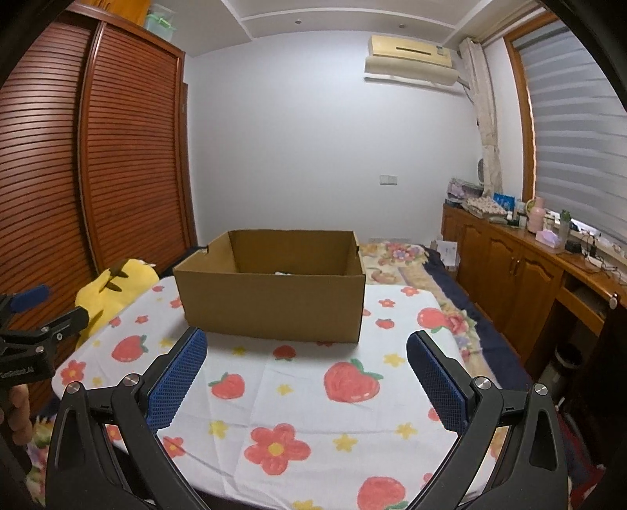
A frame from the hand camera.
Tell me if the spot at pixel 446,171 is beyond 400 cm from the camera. No.
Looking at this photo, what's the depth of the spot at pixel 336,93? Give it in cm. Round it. Roughly 179 cm.
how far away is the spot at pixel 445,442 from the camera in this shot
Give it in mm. Roughly 181 mm.
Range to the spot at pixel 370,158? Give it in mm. Roughly 1996 mm.
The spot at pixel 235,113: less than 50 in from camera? No.
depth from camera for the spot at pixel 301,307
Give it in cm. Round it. Roughly 35 cm.
